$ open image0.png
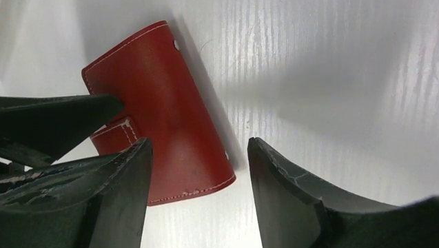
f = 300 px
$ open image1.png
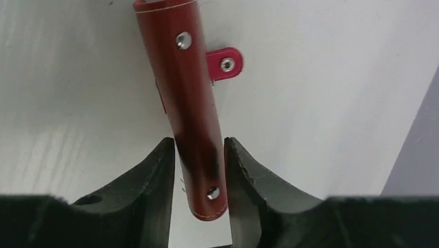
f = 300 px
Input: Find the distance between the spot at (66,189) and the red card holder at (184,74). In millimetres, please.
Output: 110 mm
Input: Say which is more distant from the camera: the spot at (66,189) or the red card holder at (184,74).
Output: The spot at (66,189)
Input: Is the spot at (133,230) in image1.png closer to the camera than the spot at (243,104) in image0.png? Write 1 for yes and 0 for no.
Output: 1
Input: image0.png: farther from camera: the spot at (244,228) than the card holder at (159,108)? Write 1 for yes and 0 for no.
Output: 1
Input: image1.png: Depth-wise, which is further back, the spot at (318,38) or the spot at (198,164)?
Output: The spot at (318,38)
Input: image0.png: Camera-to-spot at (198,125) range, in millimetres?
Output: 177 mm
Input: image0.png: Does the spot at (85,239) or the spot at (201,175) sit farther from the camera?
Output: The spot at (201,175)
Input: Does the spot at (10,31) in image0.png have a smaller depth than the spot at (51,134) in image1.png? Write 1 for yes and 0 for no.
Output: 0
